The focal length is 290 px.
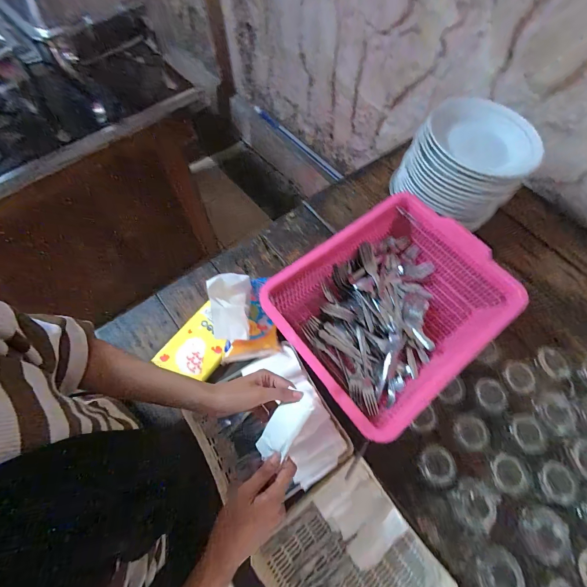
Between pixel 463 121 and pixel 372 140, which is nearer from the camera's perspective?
pixel 463 121

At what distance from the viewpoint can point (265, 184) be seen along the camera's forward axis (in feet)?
5.733

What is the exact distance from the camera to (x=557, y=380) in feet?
1.695

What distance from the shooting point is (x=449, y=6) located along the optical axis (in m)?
0.765

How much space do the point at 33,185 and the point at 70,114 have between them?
18.3cm

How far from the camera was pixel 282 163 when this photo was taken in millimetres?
1604

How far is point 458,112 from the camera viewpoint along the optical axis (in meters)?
0.600

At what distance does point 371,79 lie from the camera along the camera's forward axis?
3.381 feet

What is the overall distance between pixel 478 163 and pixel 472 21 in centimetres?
45.9

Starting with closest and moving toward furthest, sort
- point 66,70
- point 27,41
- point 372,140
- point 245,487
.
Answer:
point 245,487, point 27,41, point 66,70, point 372,140

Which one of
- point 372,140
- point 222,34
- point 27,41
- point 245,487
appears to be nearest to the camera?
point 245,487

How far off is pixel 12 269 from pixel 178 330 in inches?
18.55

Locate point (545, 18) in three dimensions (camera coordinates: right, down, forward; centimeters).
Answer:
(53.1, -58.0, 61.9)

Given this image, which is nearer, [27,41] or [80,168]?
[27,41]

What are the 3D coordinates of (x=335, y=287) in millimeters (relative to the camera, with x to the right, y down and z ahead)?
(88, -13, 613)

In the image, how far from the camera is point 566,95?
0.665 meters

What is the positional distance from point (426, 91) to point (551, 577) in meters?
1.096

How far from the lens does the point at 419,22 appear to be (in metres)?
0.810

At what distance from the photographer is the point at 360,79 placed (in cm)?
107.0

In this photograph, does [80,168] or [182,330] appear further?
[80,168]

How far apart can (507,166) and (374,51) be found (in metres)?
0.641

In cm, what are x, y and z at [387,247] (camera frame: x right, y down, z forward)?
(20.9, -10.2, 65.1)

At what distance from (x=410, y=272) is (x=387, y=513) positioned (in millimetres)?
448
